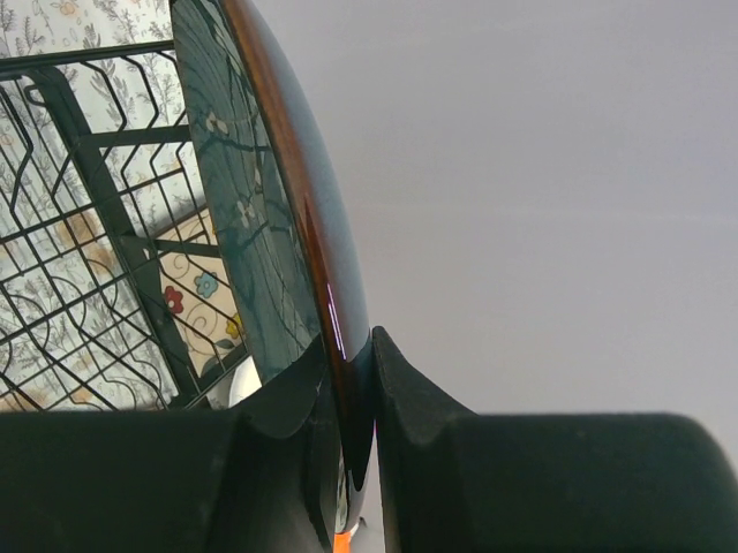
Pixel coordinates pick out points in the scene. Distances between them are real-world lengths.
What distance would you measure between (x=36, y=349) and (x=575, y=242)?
564 mm

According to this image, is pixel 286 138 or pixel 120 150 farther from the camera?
pixel 120 150

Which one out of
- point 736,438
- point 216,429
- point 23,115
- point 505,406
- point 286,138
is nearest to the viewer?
point 216,429

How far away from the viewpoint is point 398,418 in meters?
0.073

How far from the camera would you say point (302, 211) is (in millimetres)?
113

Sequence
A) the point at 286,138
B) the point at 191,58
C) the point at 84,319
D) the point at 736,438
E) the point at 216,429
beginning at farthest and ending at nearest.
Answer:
the point at 736,438, the point at 84,319, the point at 191,58, the point at 286,138, the point at 216,429

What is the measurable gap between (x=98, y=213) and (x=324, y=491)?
477 mm

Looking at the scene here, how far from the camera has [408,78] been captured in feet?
1.628

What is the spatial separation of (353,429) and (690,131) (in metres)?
0.435

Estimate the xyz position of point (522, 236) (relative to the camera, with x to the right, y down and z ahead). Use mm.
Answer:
(188, -51, 521)

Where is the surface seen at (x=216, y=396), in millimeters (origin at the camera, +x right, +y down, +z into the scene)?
(-201, 163, 632)

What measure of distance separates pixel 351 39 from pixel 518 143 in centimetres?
22.0

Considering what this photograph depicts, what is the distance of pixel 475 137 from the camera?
0.492m

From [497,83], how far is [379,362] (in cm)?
43.1

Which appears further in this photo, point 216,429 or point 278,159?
point 278,159

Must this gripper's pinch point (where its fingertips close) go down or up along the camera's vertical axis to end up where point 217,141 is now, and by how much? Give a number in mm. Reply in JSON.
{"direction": "up", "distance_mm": 71}

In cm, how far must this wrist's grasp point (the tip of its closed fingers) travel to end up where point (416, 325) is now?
53.2

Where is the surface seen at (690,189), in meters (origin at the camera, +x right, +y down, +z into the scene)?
(0.306, -0.084, 0.414)

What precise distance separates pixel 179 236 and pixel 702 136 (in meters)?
0.542

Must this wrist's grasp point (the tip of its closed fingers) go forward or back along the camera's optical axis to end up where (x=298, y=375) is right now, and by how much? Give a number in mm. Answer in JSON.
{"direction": "back", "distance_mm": 51}

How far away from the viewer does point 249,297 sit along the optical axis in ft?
0.662

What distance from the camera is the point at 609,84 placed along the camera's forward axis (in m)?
0.407

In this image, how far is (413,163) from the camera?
54.4cm

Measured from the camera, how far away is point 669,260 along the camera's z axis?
452 mm

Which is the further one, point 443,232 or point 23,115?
point 443,232

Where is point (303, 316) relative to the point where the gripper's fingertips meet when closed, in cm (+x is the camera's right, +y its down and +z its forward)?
(-1.9, -0.5, 1.5)

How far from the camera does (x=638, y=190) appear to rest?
436 mm
